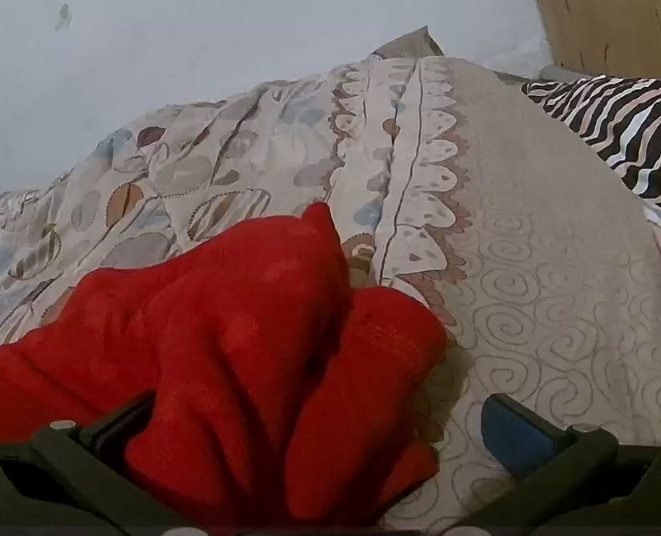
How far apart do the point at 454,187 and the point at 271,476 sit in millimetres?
242

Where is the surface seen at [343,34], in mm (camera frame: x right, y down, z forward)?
(37, -653, 1240)

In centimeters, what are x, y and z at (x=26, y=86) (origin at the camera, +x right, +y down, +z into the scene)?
(-105.0, -64.0, 134.8)

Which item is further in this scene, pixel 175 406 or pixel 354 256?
pixel 354 256

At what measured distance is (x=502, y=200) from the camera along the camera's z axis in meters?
0.268

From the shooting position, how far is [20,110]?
4.551 ft

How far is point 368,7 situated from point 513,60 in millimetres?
433

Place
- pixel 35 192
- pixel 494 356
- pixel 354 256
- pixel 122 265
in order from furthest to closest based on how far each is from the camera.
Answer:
pixel 35 192 → pixel 122 265 → pixel 354 256 → pixel 494 356

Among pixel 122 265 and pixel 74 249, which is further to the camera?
pixel 74 249

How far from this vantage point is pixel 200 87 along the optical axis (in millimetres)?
1338

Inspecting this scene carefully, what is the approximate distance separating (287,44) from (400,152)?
1050 mm

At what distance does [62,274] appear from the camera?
0.443 metres

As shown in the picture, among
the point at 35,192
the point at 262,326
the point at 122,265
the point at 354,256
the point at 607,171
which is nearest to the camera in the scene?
the point at 262,326

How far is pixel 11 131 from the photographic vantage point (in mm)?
1423

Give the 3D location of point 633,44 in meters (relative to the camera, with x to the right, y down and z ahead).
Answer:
(0.578, -0.434, 0.718)

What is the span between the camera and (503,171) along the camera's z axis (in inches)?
11.99

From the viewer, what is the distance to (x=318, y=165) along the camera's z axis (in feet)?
1.423

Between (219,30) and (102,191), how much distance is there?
933 millimetres

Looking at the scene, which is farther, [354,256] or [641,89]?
[641,89]

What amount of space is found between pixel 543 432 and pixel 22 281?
1.910 ft

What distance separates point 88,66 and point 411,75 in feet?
4.083

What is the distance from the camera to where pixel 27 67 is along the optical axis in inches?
51.84

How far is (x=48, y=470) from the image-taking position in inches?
2.71
